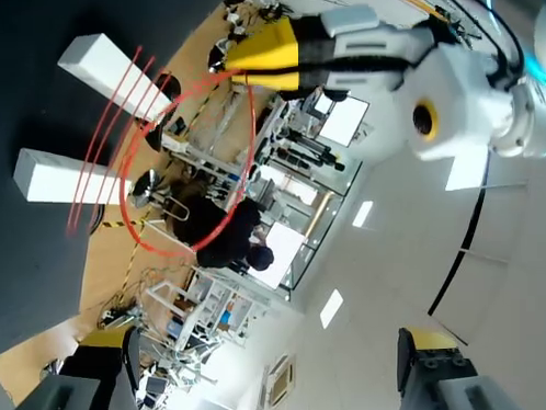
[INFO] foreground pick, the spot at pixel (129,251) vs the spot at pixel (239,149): spot at pixel (129,251)
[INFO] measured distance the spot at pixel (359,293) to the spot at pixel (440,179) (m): 1.9
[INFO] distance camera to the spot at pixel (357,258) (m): 3.7
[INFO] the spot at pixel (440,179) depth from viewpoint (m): 2.3
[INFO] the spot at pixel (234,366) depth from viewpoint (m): 4.5
